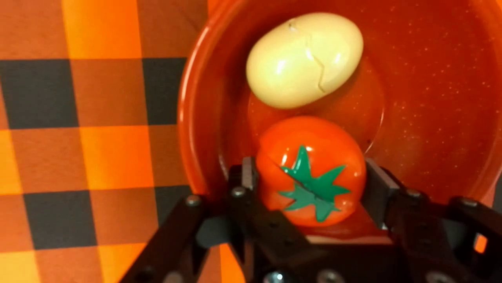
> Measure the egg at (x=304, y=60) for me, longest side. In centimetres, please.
6.1 centimeters
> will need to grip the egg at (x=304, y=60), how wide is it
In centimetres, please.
4.3 centimeters
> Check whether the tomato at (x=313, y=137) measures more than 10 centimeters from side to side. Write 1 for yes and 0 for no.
0
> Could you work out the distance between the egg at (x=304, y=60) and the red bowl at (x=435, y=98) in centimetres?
8.1 centimeters
